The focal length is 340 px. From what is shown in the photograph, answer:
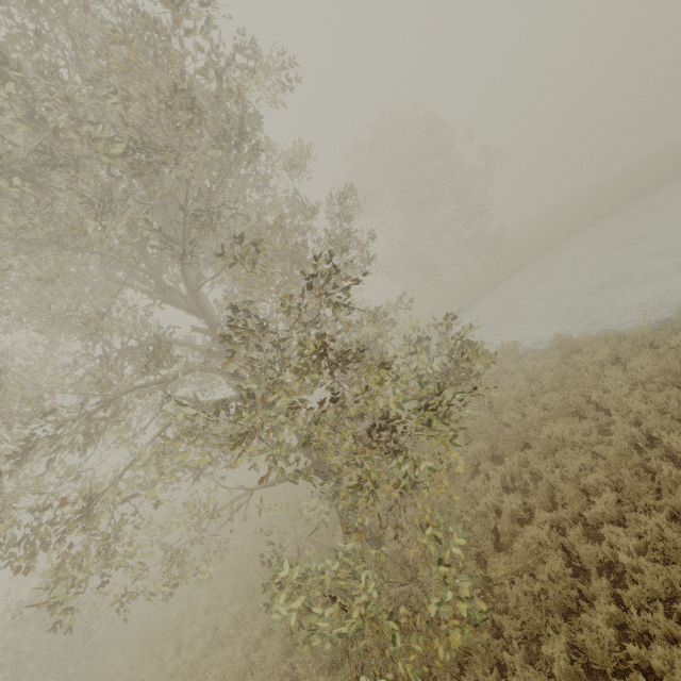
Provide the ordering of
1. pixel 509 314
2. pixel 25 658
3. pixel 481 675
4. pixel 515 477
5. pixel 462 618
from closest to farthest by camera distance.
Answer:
pixel 481 675
pixel 462 618
pixel 515 477
pixel 25 658
pixel 509 314

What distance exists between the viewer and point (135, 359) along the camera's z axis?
7492mm

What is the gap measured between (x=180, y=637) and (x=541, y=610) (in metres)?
11.4

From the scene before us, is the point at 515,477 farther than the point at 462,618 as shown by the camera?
Yes

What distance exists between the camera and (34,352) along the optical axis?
8484 millimetres

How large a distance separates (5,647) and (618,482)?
20.6 m

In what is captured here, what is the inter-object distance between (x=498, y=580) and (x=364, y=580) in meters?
3.33

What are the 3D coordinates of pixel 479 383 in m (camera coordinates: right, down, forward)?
(3.94, 1.22, 9.66)

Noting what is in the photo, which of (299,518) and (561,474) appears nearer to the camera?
(561,474)

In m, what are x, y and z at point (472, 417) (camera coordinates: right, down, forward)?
(4.66, 2.71, 11.97)

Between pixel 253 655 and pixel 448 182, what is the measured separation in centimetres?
3138

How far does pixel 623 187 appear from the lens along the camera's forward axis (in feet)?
92.0

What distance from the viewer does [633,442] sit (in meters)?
7.26

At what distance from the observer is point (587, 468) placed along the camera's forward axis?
7344 millimetres

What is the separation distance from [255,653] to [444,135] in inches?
1317

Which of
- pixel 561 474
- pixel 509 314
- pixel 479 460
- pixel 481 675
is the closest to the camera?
pixel 481 675

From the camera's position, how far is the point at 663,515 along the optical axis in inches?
220

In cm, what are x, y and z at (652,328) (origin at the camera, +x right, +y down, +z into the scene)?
(962, -38, 1049)
